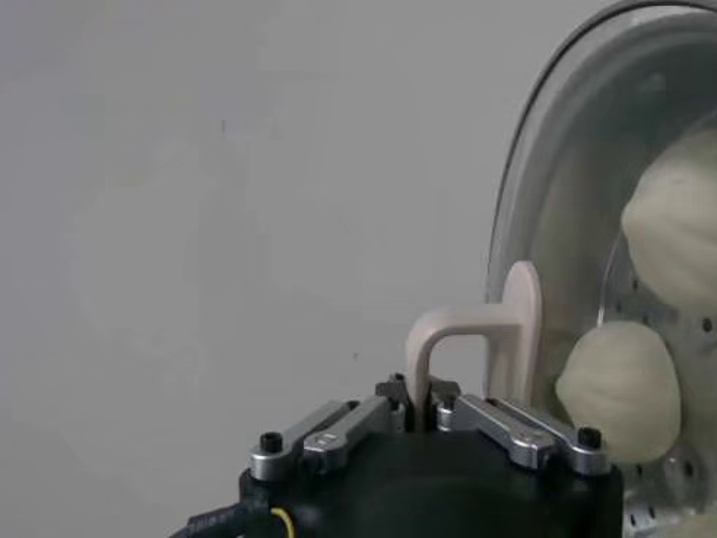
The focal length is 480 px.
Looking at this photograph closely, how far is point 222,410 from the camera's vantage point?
0.517 meters

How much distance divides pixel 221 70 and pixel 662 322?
43.3cm

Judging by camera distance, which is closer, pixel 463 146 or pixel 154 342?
pixel 463 146

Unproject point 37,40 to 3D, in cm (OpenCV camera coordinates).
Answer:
(-30.6, -21.8, 47.8)

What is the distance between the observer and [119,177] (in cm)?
49.2

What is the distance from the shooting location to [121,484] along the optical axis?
0.533m

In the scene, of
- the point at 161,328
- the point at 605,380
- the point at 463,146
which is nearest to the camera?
the point at 605,380

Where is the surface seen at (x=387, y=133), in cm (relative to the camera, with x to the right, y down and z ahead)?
(2.9, -13.2, 47.2)

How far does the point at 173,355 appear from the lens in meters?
0.512

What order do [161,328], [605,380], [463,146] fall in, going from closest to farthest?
[605,380] < [463,146] < [161,328]

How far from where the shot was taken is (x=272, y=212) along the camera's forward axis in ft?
1.602

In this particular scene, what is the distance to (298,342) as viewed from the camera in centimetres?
50.3

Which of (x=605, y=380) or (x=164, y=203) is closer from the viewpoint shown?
(x=605, y=380)

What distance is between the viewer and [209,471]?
526 millimetres

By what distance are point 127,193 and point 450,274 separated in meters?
0.334

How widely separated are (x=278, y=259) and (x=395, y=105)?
0.627 ft

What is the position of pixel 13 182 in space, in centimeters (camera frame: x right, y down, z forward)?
(-34.3, -8.6, 49.8)

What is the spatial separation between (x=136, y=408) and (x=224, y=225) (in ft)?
0.714

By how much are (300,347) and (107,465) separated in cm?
24.9

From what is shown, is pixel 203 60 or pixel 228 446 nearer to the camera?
pixel 203 60

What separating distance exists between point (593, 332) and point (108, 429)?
0.497 m

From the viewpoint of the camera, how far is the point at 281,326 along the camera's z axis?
50.2 cm

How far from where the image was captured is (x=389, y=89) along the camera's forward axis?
1.527ft
